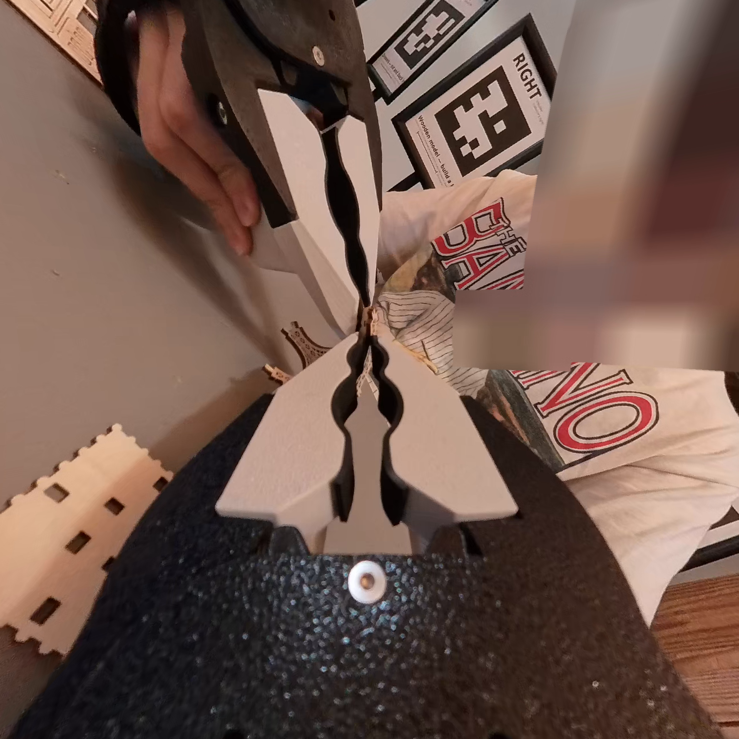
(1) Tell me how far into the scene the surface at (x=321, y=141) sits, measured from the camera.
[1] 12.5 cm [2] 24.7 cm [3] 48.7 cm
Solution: 1
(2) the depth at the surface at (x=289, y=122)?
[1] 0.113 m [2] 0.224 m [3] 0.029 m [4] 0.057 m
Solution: 1
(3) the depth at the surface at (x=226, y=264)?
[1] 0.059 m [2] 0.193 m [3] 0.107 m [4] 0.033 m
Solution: 2
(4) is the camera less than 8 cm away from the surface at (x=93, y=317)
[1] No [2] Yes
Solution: 1
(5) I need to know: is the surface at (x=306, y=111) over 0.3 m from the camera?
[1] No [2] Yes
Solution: 1
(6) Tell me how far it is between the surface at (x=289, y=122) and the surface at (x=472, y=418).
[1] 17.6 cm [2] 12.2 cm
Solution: 2
